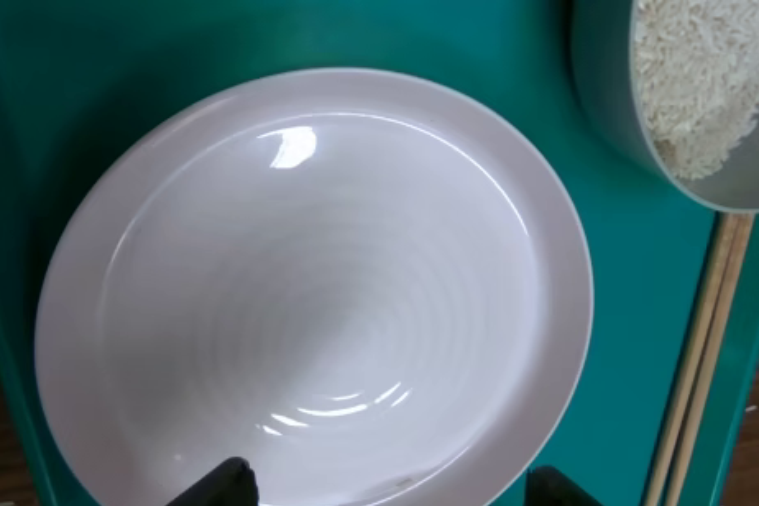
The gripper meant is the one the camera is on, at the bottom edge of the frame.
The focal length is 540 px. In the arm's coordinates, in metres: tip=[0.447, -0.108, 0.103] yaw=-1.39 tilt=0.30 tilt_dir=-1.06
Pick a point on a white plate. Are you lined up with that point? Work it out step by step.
White plate: at (316, 311)
Going straight down, the gripper lands at: (307, 296)
Error right in the image ≈ 0.003 m
Error up in the image ≈ -0.006 m
Image right, in the arm's axes = (cos(yaw), sin(yaw)) = (cos(-1.39), sin(-1.39)) = (0.180, -0.984)
Image up, in the arm's axes = (-sin(yaw), cos(yaw)) = (0.984, 0.180)
Move = error right × image right + error up × image up = 0.003 × (0.180, -0.984) + (-0.006) × (0.984, 0.180) = (-0.005, -0.004) m
New position = tip + move = (0.447, -0.108) + (-0.005, -0.004) = (0.442, -0.112) m
Length of the move = √((-0.005)² + (-0.004)²) = 0.006 m
Lined up (within 0.02 m)? 0.006 < 0.02, so yes
